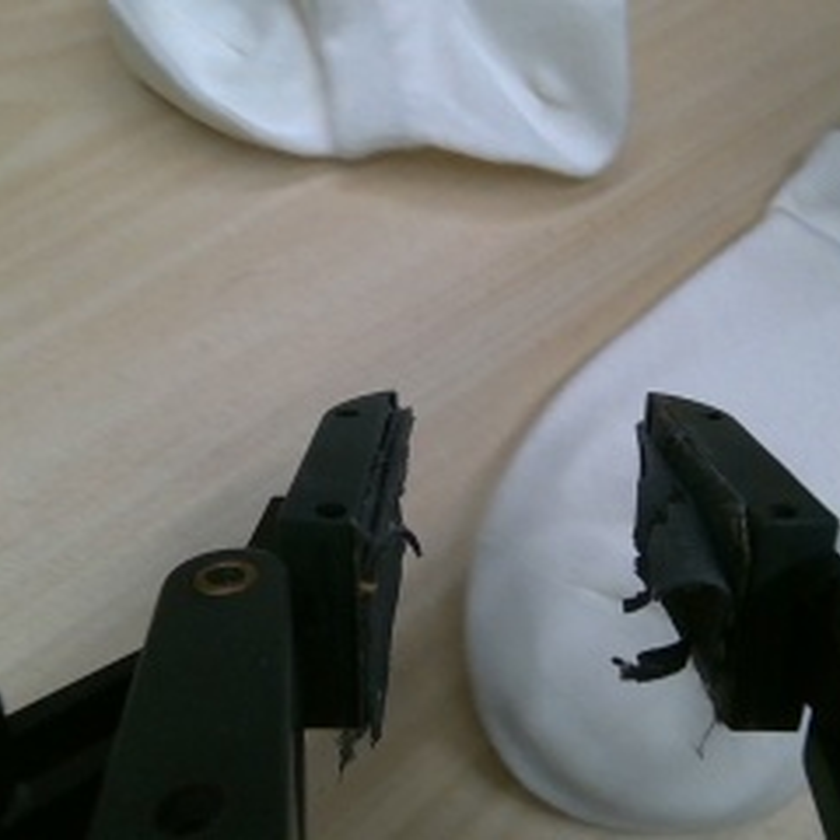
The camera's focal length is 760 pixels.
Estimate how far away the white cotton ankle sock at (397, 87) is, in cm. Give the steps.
Actual span ~ 10.3 cm
Endpoints: (152, 87), (624, 87)
Span in pixels = 624 - 152 = 472 px
Distance from the camera = focal length * actual span / span in pixels = 760 * 10.3 / 472 = 16.6 cm
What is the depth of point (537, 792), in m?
0.12
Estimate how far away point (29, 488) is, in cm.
12.4
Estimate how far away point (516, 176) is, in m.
0.17
